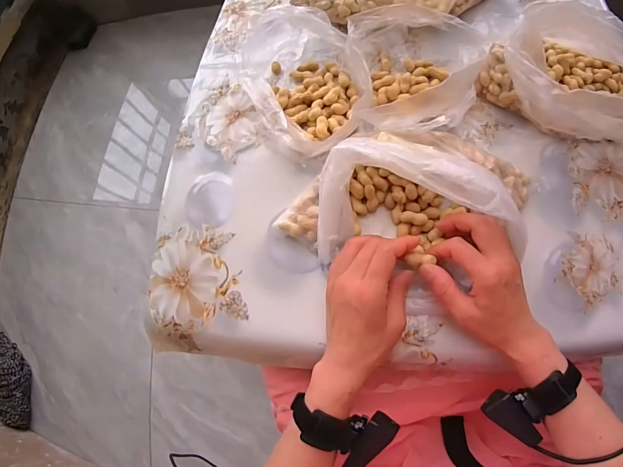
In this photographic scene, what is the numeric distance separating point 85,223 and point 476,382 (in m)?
1.159

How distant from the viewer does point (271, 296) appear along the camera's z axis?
15.82 inches

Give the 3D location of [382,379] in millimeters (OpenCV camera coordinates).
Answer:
(80, 178, 451)

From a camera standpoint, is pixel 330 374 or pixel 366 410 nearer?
pixel 330 374

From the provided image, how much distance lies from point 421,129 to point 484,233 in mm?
123

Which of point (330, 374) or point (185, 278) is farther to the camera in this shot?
point (185, 278)

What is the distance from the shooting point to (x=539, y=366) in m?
0.300

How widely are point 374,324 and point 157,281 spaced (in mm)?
253

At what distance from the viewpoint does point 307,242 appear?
1.325ft

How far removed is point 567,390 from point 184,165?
47.7cm

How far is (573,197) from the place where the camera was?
14.65 inches

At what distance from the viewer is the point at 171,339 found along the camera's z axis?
16.64 inches

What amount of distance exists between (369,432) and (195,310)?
21.8 centimetres

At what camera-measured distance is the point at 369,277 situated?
33.0 cm

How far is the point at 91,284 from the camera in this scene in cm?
105.2

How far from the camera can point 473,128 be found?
1.327ft

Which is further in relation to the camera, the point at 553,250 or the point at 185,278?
the point at 185,278

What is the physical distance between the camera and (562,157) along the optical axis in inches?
15.10

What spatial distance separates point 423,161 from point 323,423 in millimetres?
253

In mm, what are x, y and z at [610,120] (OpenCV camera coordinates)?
(307, -115, 310)

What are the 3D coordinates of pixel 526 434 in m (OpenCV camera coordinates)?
(0.201, 0.205, 0.310)
